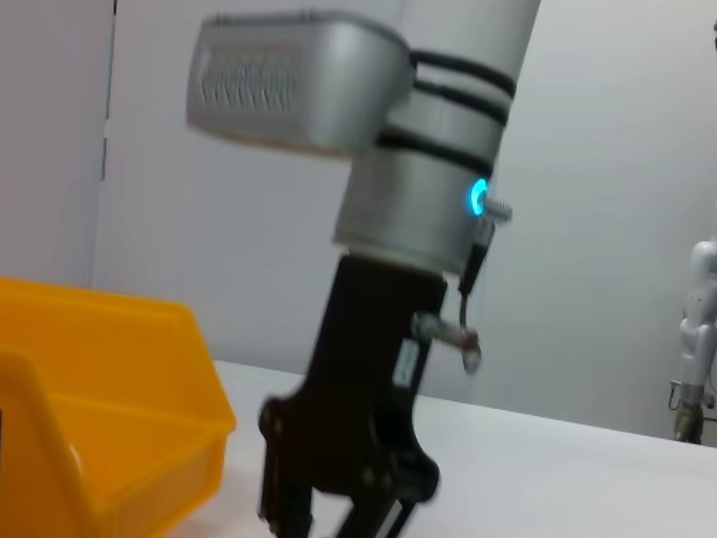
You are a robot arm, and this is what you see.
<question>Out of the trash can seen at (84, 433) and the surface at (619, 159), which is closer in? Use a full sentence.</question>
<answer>Of the two, the trash can seen at (84, 433) and the surface at (619, 159), the one nearest the camera is the trash can seen at (84, 433).</answer>
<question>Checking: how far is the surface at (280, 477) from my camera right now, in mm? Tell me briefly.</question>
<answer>The surface at (280, 477) is at a depth of 364 millimetres.</answer>
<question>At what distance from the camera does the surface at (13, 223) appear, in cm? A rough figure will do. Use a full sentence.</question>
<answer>Relative to the camera, the surface at (13, 223) sits at a depth of 73 centimetres.</answer>
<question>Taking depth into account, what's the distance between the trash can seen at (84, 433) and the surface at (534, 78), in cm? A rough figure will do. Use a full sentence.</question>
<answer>The Euclidean distance from the trash can seen at (84, 433) to the surface at (534, 78) measures 225 centimetres.</answer>
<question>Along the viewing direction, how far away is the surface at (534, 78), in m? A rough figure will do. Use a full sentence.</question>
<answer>The distance between the lens and the surface at (534, 78) is 2.53 metres.</answer>
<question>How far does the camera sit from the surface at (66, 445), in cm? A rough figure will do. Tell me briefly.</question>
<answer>The surface at (66, 445) is at a depth of 34 centimetres.</answer>
